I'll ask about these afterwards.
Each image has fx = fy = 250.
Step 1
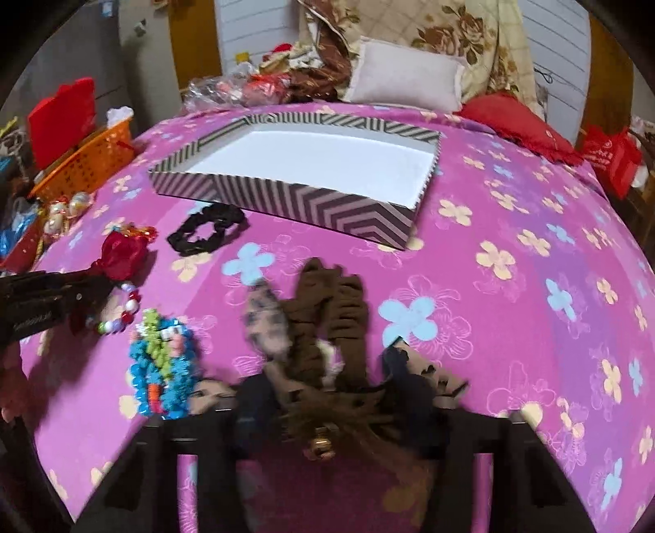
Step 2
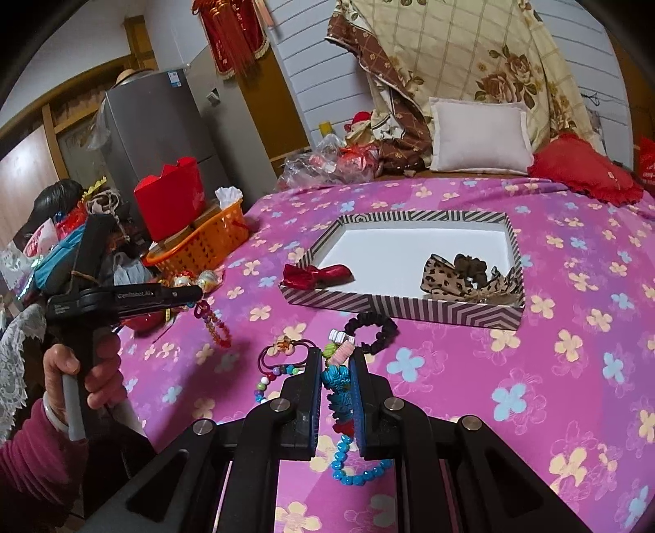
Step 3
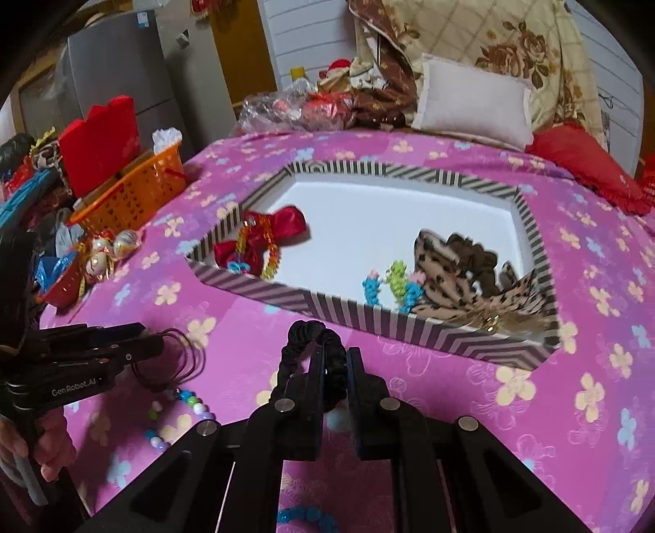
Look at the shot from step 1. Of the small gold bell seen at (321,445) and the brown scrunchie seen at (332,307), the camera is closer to the small gold bell.
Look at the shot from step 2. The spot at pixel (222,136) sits 148.5 centimetres from the camera.
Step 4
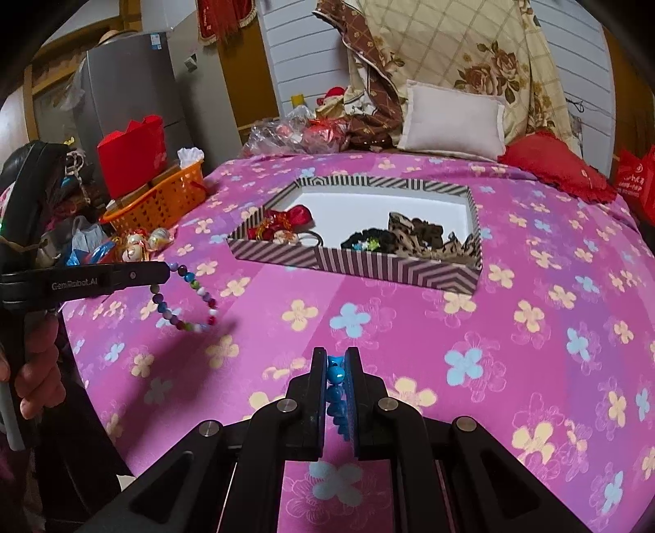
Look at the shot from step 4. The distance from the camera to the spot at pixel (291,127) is 91.6 centimetres.
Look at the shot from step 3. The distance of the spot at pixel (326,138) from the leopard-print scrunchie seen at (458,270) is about 55.7 centimetres.
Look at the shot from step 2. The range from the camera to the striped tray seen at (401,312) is 28.7 centimetres.
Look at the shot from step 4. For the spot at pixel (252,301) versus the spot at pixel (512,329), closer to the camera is the spot at pixel (512,329).
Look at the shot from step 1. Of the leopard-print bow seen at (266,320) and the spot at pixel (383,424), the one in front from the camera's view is the spot at pixel (383,424).
